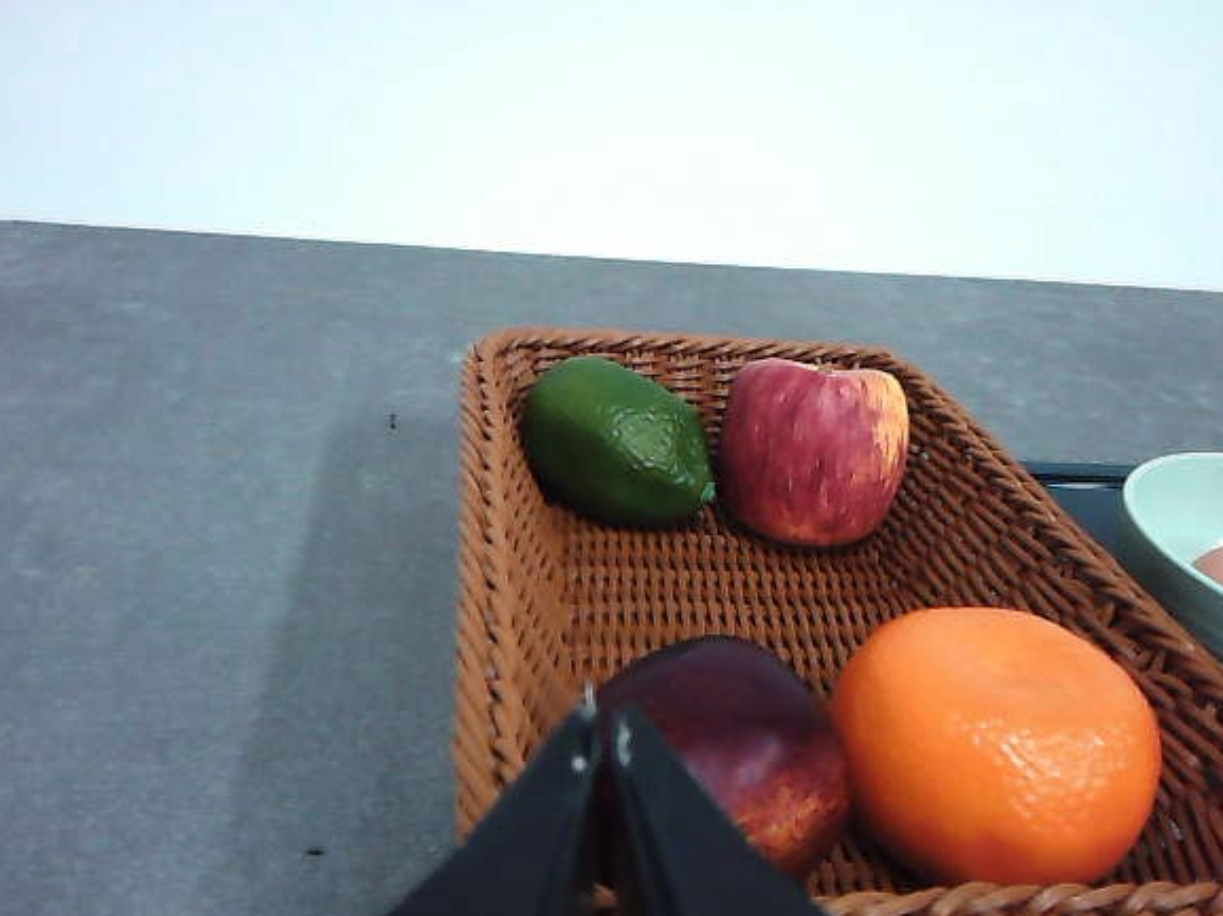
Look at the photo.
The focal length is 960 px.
<question>After rotating the picture a whole turn, is the dark red-purple fruit at (x=739, y=745) on the left or right of the orange at (x=993, y=741)?</question>
<answer>left</answer>
<question>Is a right pan the correct fix for the red apple being off-centre?</question>
<answer>yes</answer>
<question>If you spun the picture half a turn, which of the red apple or the orange at (x=993, y=741) would sit higher in the frame?</question>
<answer>the orange</answer>
<question>Splitting the image with a vertical line between the orange at (x=993, y=741) and the dark red-purple fruit at (x=739, y=745), is the dark red-purple fruit at (x=739, y=745) in the right or left part?</question>
<answer>left</answer>
<question>Scanning the photo from its right edge to its left, does the centre come after or before the red apple?</question>
<answer>after</answer>
